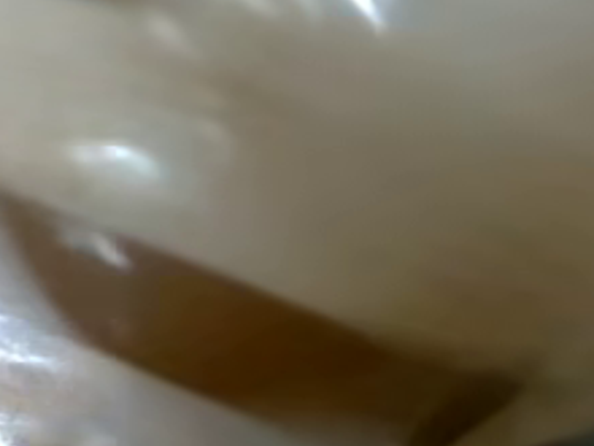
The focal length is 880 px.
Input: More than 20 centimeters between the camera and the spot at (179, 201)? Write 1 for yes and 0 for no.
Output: 0
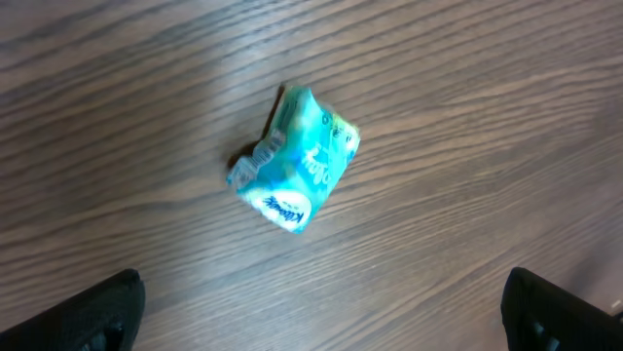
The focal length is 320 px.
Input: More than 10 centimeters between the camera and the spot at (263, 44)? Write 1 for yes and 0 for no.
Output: 1
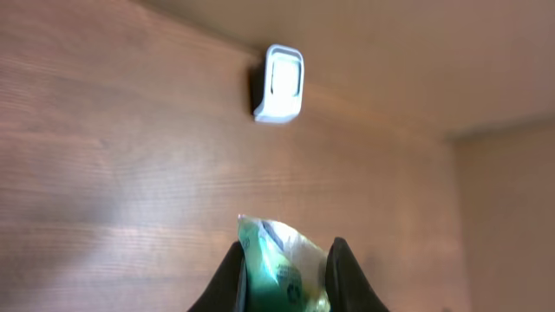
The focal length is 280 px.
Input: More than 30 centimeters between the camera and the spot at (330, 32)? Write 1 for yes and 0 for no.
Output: 1
